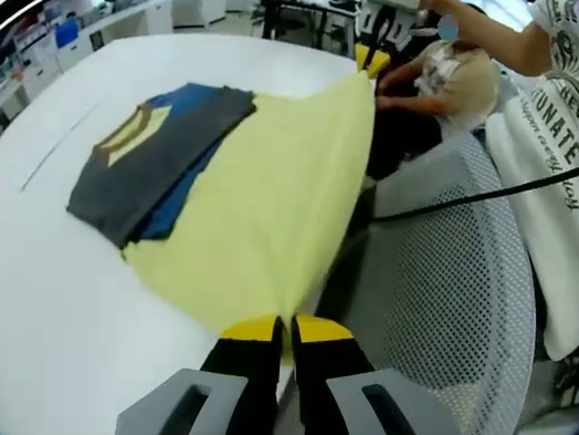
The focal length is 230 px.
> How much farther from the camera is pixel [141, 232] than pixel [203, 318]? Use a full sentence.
The extra depth of pixel [141, 232] over pixel [203, 318] is 0.034 m.
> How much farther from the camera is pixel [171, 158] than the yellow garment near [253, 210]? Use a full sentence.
The extra depth of pixel [171, 158] over the yellow garment near [253, 210] is 0.042 m.
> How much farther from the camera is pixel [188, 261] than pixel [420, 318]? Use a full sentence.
The extra depth of pixel [188, 261] over pixel [420, 318] is 0.081 m.
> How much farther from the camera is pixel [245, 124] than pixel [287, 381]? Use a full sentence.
The extra depth of pixel [245, 124] over pixel [287, 381] is 0.151 m.
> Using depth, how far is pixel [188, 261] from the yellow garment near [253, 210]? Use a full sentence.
The segment joining pixel [188, 261] and the yellow garment near [253, 210] has a length of 0.087 m.
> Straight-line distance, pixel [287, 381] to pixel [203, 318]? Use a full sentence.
A string stretched from pixel [287, 381] to pixel [203, 318] would measure 0.099 m.
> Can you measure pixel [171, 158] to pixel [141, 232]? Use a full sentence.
The Euclidean distance from pixel [171, 158] to pixel [141, 232] measures 0.114 m.
